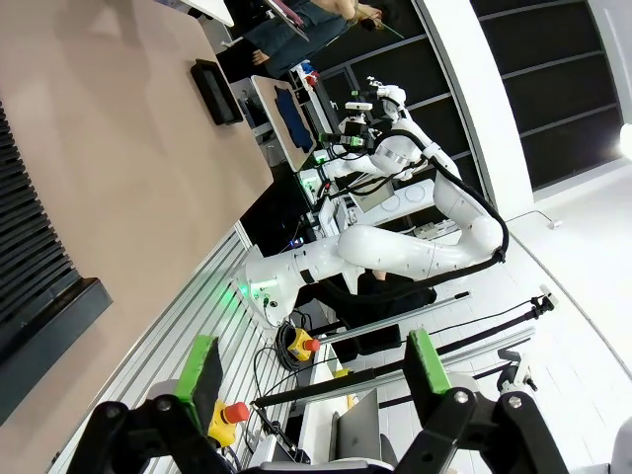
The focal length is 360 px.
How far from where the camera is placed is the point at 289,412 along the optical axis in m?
0.947

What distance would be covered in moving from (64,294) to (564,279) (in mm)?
3854

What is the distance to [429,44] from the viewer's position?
13.411ft

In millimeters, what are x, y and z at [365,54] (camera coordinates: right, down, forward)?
(659, -2450, 4214)

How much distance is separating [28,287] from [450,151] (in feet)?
16.709

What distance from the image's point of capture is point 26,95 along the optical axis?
0.293m

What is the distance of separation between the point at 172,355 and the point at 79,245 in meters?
0.359

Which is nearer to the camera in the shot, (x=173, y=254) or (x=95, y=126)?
(x=95, y=126)

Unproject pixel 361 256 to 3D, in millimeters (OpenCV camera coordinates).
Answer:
(117, 35, 893)

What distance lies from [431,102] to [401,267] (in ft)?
13.902

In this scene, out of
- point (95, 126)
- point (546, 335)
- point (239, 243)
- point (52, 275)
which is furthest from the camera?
point (546, 335)

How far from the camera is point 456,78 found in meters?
4.037

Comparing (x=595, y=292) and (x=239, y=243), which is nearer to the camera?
(x=239, y=243)

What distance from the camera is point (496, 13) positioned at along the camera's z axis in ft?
11.934

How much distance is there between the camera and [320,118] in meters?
4.396

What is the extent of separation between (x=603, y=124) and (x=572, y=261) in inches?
109.88

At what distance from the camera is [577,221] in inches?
142.96

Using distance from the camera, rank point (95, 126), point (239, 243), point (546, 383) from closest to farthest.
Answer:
point (95, 126) → point (239, 243) → point (546, 383)

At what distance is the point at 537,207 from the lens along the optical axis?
4.413 m

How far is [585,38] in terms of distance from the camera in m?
3.526

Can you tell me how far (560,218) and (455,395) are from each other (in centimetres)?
492.6

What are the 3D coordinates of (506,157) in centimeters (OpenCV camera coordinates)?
(260.3, -115.8, 432.4)

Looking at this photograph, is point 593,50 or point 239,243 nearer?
point 239,243
